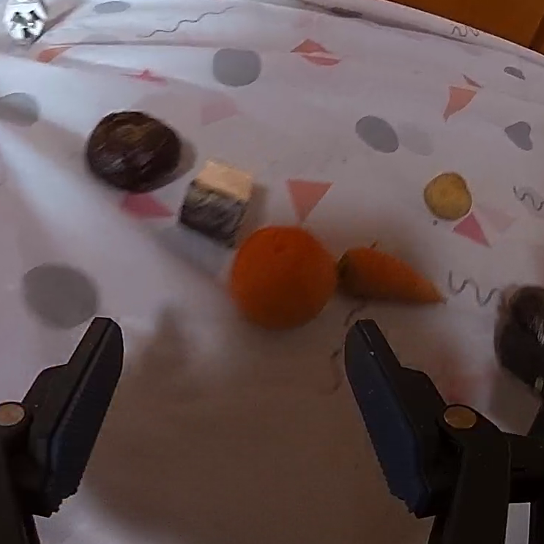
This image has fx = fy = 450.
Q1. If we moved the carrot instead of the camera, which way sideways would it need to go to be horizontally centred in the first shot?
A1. Left

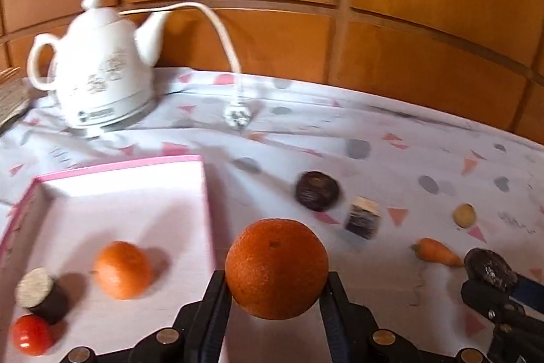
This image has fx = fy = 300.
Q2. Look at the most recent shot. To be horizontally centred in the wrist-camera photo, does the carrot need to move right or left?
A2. Left

